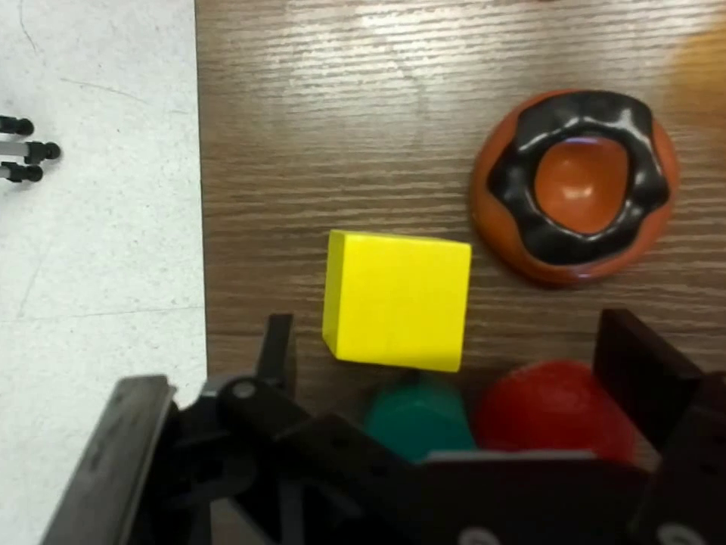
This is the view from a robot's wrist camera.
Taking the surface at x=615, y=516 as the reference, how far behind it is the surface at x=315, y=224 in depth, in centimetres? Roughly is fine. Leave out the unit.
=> 11
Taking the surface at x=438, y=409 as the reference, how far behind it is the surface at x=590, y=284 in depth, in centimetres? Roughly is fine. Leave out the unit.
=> 3
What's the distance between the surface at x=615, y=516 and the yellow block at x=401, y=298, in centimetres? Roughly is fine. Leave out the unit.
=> 10
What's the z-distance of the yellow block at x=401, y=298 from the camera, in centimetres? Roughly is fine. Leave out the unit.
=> 17
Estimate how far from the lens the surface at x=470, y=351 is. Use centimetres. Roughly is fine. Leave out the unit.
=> 20
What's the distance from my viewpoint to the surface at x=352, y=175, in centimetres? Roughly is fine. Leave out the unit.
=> 20
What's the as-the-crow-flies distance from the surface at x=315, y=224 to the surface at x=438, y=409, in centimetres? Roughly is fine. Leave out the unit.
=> 8
